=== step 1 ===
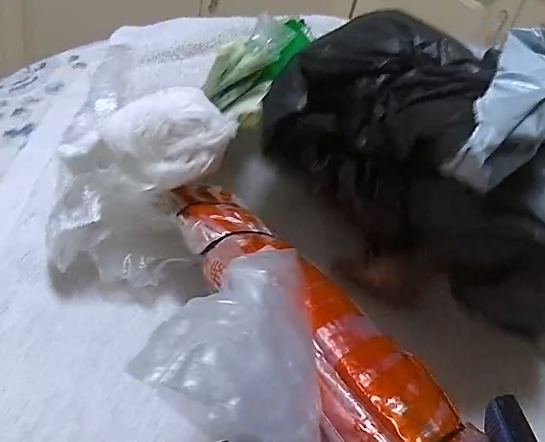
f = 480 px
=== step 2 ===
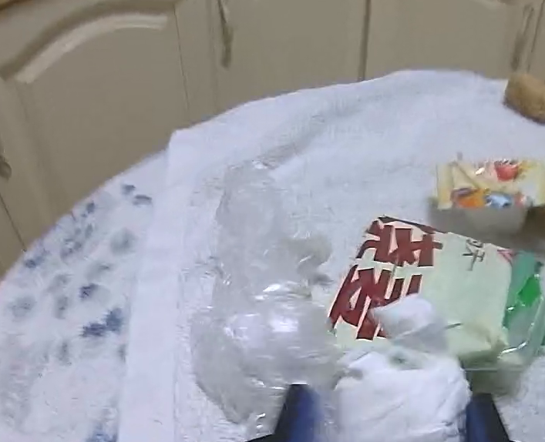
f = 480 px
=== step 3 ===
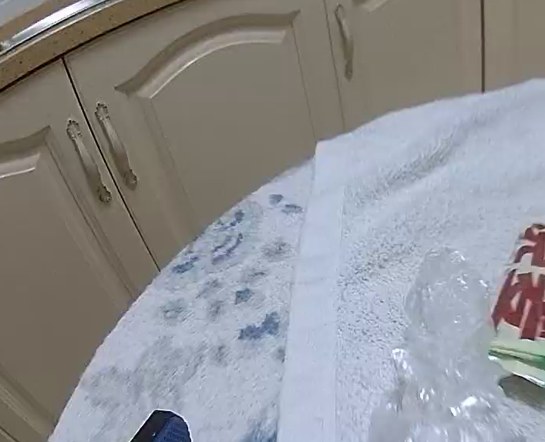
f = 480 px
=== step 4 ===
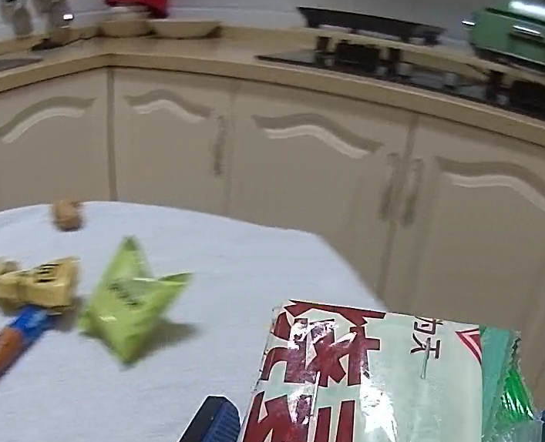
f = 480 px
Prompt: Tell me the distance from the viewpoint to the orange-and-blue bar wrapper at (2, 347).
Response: about 27.7 centimeters

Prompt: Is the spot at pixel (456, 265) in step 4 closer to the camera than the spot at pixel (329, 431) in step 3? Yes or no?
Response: no

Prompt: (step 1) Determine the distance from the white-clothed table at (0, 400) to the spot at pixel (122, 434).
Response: about 5.2 centimeters

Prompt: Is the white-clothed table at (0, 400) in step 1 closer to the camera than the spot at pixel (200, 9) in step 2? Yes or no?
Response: yes

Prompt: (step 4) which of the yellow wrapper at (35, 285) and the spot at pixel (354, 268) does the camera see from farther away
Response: the spot at pixel (354, 268)

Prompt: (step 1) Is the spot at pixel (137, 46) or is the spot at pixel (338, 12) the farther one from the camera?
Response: the spot at pixel (338, 12)

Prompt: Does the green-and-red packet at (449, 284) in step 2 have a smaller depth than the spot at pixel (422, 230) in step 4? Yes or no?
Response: yes

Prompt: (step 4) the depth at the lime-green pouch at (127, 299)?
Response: about 31.5 centimeters

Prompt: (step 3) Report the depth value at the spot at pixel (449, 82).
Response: about 101.0 centimeters

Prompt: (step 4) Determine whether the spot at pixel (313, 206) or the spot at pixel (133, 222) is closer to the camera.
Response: the spot at pixel (133, 222)

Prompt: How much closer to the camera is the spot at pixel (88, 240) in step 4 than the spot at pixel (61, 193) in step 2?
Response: 29.1 centimeters

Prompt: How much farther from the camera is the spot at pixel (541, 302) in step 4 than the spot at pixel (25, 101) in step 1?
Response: 56.9 centimeters

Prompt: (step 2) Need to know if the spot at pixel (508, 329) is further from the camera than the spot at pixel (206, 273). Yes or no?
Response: no

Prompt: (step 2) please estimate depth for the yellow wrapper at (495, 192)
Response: about 17.3 centimeters

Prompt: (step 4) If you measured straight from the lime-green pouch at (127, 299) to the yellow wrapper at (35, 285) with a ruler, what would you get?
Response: about 7.6 centimeters

